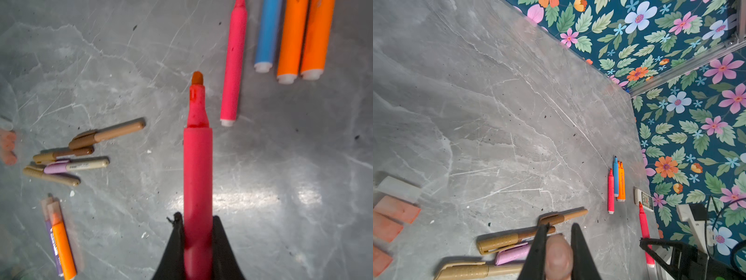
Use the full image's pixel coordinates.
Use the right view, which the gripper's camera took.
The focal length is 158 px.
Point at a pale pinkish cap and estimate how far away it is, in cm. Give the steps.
Position in the image: (558, 259)
Edges: (545, 257), (573, 259)
Size in the image = √((573 − 545)² + (259 − 257)²) = 28 px
Actual size ≈ 1.2 cm
Depth = focal length × actual size ÷ size in the image = 158 × 1.2 ÷ 28 = 6.8 cm
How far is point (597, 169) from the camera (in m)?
0.449
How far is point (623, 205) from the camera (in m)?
0.502
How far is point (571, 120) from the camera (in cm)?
42.1
